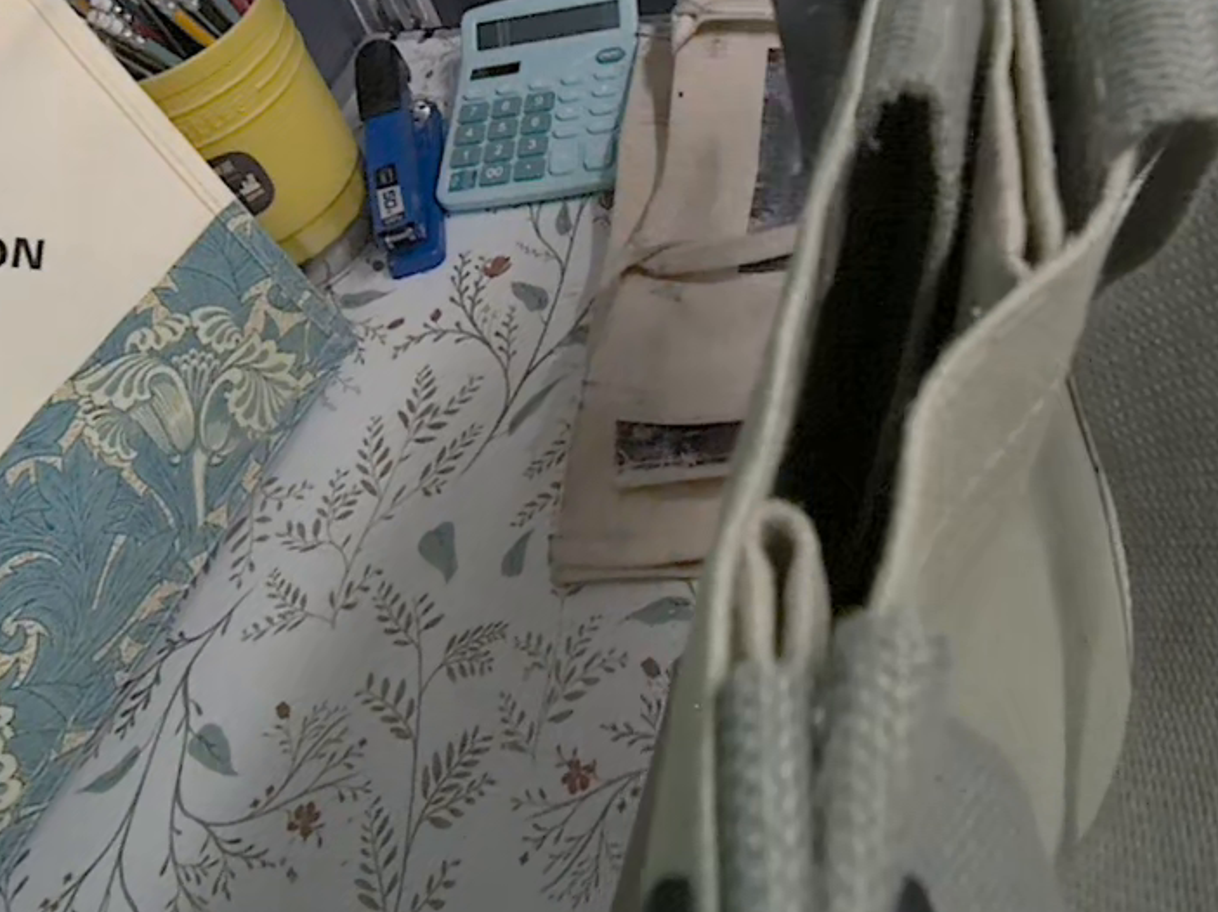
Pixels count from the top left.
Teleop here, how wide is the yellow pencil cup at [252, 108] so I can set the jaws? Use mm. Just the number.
71

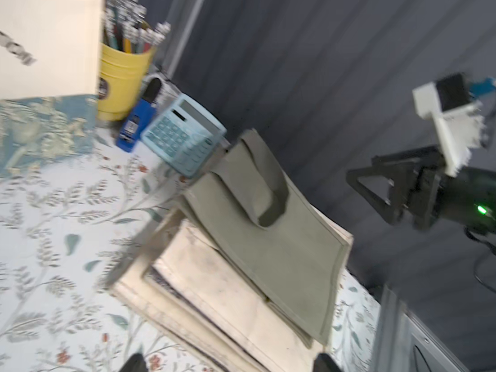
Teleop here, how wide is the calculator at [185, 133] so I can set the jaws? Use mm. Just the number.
121

